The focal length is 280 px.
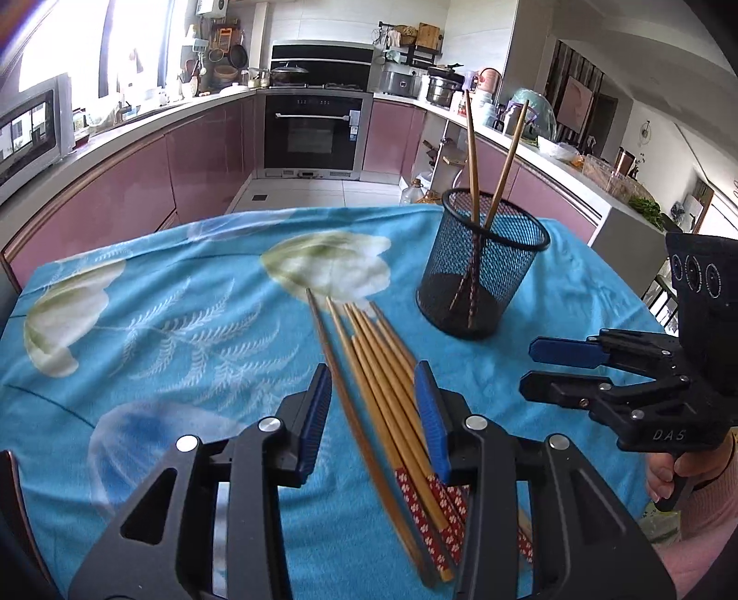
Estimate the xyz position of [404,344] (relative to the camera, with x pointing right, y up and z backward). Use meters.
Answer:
(0.025, -0.035, -0.214)

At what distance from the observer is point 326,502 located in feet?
0.404

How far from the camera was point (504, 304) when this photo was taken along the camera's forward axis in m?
0.211

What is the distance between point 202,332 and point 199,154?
1226mm

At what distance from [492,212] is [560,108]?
3804 mm

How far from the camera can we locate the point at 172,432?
0.129m

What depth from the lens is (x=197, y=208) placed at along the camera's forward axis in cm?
108.7

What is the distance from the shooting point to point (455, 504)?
12.5cm

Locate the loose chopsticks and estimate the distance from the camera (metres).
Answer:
(382,393), 0.179 metres

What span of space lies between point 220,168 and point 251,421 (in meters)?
1.602

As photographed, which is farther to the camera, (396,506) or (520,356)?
(520,356)

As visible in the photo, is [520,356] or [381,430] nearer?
[381,430]

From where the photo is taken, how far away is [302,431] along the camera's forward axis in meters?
0.077

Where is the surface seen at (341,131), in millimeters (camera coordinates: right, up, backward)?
(-241, 1318, -1965)

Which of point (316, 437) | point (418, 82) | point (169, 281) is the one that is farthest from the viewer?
point (418, 82)

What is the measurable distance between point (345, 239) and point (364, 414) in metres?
0.192

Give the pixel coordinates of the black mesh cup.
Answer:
(480, 272)

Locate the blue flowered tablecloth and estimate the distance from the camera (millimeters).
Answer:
(193, 323), 192 millimeters

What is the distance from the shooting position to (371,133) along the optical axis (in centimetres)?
200.5

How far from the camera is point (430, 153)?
1760mm
